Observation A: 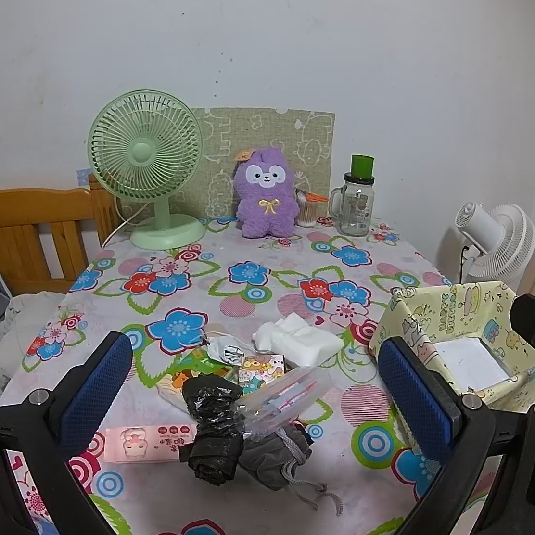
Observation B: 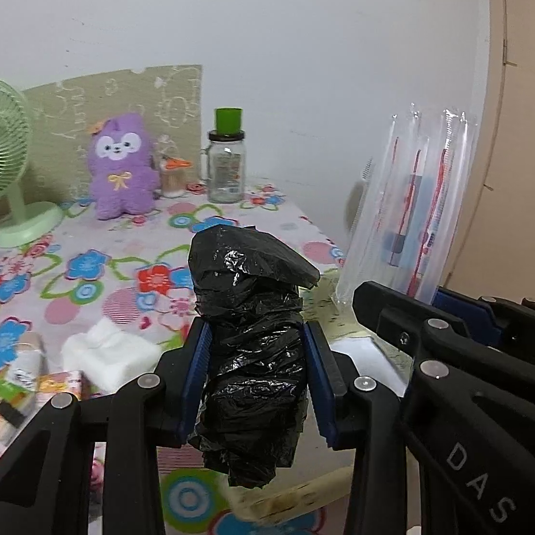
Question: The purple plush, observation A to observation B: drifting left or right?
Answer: left

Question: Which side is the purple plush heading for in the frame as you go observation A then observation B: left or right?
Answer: left

